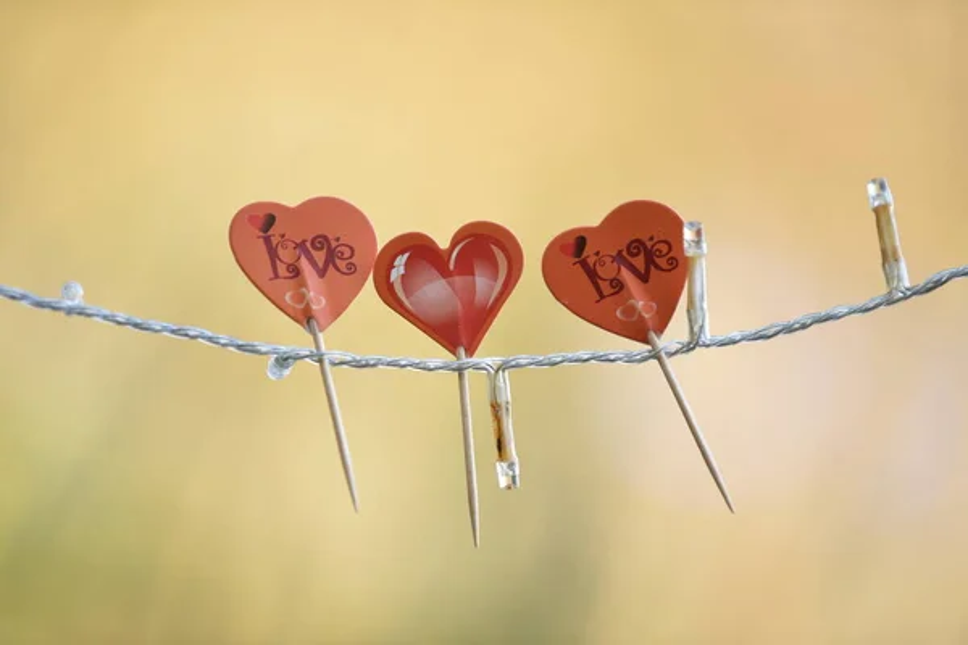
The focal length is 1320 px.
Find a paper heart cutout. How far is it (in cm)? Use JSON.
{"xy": [450, 281], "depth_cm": 27.4}
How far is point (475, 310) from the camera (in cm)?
27.5
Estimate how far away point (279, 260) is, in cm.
26.9
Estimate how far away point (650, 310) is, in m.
0.272
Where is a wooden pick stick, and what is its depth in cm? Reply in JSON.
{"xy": [468, 447], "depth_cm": 26.4}
